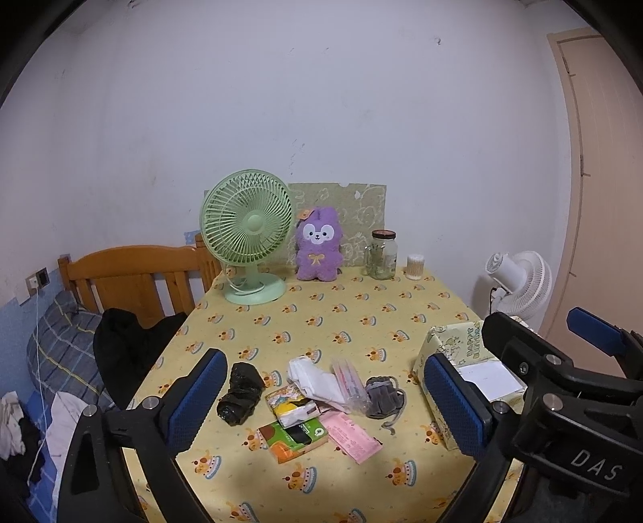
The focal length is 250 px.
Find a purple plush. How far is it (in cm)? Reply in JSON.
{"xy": [318, 246], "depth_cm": 71.2}
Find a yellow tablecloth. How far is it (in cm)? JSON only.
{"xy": [322, 318], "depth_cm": 55.1}
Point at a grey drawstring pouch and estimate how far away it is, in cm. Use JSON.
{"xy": [382, 396], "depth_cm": 30.4}
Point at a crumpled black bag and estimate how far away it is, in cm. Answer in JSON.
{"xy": [240, 398], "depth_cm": 30.9}
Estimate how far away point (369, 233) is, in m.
0.82
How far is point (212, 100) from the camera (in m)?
0.59
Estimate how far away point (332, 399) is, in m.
0.29
